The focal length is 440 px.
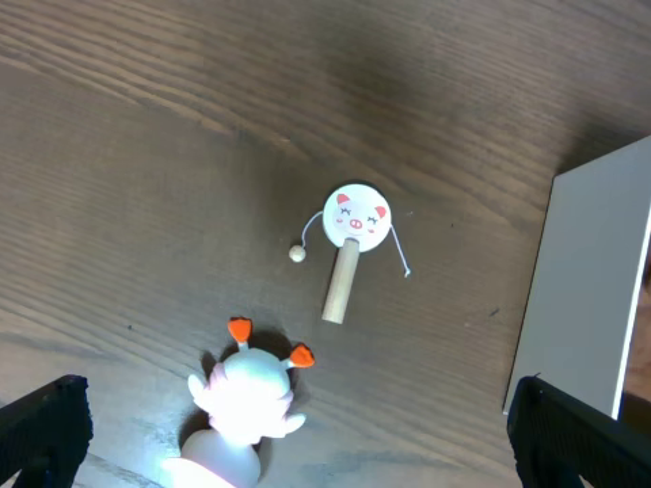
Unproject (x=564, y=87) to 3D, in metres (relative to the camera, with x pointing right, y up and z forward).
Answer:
(0.194, 0.128, 0.372)

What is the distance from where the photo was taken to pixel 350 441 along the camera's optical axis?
314mm

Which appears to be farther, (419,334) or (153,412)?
(419,334)

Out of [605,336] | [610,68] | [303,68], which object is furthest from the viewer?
[610,68]

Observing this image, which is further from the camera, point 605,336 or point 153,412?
point 153,412

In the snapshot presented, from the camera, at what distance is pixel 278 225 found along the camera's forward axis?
0.327 meters

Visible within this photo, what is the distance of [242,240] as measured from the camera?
322 millimetres

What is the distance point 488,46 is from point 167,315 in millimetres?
330

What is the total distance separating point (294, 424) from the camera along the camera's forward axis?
0.284 metres

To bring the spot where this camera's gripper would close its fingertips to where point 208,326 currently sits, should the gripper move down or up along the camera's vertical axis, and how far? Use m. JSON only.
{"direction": "down", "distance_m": 0.025}

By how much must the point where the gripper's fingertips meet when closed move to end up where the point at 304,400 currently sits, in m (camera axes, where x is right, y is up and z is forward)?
(-0.008, -0.078, 0.218)

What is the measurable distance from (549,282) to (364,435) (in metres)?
0.172

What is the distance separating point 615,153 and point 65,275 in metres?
0.382

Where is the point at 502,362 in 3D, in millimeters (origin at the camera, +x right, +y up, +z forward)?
(130, -88, 335)

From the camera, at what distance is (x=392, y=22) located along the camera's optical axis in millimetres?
360

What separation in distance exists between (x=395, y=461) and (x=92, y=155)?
0.314 metres

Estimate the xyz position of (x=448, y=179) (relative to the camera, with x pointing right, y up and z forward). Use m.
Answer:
(0.094, 0.050, 0.348)

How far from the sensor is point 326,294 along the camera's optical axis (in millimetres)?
325

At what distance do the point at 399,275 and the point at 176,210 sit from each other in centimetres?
17.2

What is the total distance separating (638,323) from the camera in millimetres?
281

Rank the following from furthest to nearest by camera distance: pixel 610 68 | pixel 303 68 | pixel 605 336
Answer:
pixel 610 68
pixel 303 68
pixel 605 336

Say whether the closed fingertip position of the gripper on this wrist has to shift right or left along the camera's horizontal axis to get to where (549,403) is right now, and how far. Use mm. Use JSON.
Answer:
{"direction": "right", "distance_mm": 49}

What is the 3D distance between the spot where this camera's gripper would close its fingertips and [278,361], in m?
0.199

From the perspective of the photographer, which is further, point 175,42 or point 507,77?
point 507,77

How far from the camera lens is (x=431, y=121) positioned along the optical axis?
0.353m

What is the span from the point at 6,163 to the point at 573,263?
40.7cm

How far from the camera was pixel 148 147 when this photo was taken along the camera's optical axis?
322 mm
